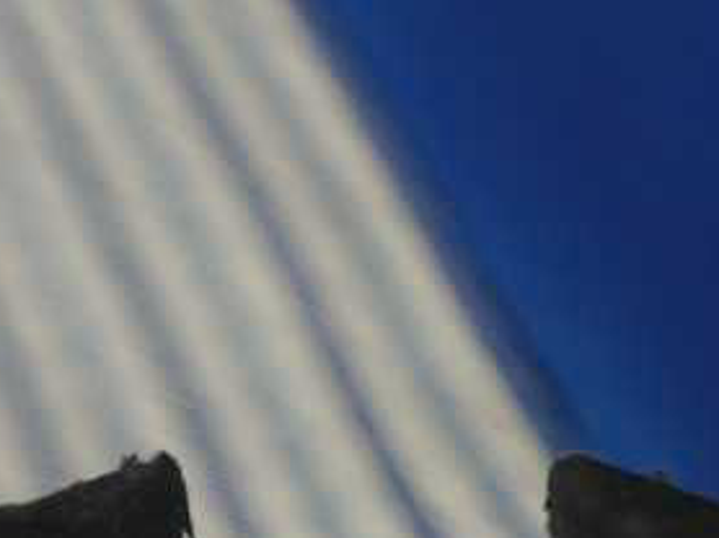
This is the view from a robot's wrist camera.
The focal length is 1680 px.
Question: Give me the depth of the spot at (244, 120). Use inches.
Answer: About 12.5 in.

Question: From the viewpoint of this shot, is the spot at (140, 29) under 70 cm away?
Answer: yes

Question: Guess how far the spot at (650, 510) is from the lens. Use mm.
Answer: The camera is 127 mm from the spot at (650, 510).

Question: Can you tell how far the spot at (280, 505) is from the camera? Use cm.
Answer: It's 28.6 cm away.

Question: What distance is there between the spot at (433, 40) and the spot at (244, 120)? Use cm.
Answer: Roughly 3.9 cm in a straight line.

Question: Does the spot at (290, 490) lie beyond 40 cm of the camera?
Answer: no

